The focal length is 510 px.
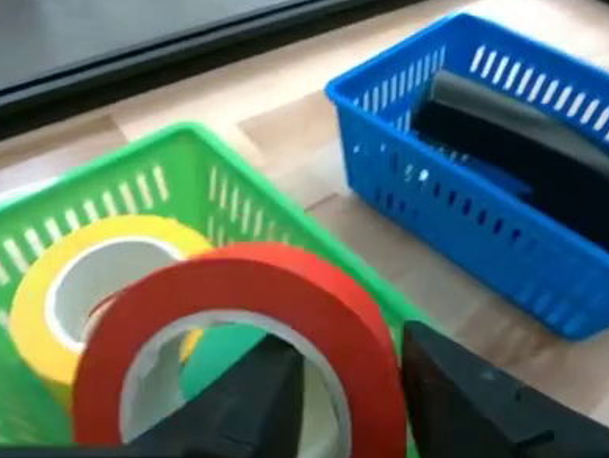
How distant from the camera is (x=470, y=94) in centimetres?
21.6

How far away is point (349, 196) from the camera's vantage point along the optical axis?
0.264 m

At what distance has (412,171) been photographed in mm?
214

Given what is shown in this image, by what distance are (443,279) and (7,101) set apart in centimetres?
25.3

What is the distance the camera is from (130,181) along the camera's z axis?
194mm

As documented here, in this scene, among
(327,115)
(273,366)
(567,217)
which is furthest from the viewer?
(327,115)

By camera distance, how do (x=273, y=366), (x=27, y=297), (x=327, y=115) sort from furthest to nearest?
(x=327, y=115) → (x=27, y=297) → (x=273, y=366)

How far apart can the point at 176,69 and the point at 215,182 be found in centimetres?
15.7

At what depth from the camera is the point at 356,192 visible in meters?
0.257

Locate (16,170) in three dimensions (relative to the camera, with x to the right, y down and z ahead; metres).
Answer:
(-0.155, -0.031, 0.274)

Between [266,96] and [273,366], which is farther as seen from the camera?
[266,96]

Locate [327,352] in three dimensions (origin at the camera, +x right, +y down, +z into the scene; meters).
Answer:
(0.004, 0.021, 0.086)

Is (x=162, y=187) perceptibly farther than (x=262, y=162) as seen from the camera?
No

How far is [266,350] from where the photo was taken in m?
0.088

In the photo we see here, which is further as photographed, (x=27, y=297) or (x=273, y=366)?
(x=27, y=297)

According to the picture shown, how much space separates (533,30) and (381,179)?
0.253 metres

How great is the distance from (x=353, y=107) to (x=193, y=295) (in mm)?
147

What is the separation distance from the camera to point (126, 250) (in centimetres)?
16.6

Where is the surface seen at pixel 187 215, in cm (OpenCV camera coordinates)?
(-5.0, -0.5, 21.6)

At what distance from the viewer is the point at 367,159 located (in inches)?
9.12

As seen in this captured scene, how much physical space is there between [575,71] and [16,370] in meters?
0.275

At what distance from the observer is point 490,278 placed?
0.727 ft

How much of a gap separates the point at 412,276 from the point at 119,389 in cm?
16.3
